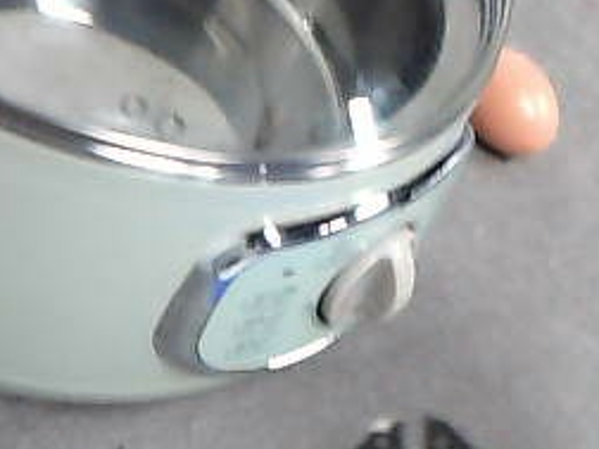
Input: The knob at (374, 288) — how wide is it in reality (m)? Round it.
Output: About 0.03 metres
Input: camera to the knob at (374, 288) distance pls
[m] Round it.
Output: About 0.33 metres
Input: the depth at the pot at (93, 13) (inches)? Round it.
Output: About 18 inches
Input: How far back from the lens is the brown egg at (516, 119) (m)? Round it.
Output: About 0.53 metres
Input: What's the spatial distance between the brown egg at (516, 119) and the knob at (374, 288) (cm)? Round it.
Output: About 21 centimetres
